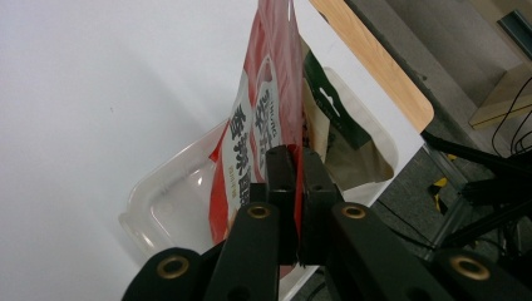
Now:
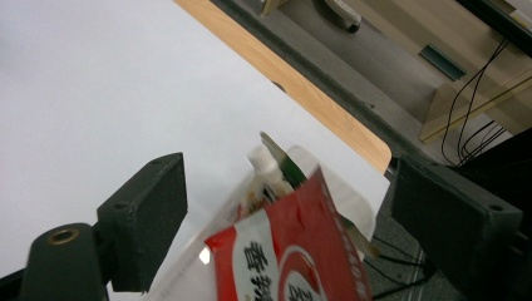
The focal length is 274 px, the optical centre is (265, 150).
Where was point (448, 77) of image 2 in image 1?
[526, 54]
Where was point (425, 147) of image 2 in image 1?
[474, 133]
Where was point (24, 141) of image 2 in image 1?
[51, 17]
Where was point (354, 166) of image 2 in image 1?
[388, 116]
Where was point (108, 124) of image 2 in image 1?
[135, 18]
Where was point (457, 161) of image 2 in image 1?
[507, 154]
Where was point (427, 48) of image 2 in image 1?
[510, 15]
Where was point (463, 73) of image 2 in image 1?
out of view
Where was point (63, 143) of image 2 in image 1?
[88, 28]
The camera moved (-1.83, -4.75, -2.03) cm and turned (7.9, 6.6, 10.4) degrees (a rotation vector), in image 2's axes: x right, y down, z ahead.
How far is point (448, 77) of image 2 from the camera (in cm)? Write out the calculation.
Same point in image 1: (526, 54)
Lens distortion: small
Without the rotation = (526, 54) rotated by (-7.9, -6.6, -10.4) degrees = (447, 65)
Disparity in y = 65 - 77 = -12 px
Pixels from centre = 65 - 150 = -85 px
Depth = (focal length * move down - pixels from centre * move ahead) / disparity = (274 * (-4.75) - (-85) * (-2.03)) / (-12) = (-1301.5 - 172.55) / (-12) = -1474.05 / (-12) = 122.8 cm
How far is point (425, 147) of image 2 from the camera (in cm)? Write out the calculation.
Same point in image 1: (474, 133)
Lens distortion: small
Without the rotation = (474, 133) rotated by (-7.9, -6.6, -10.4) degrees = (424, 139)
Disparity in y = 139 - 147 = -8 px, too small to triangulate
Estimated depth ≈ 149.9 cm
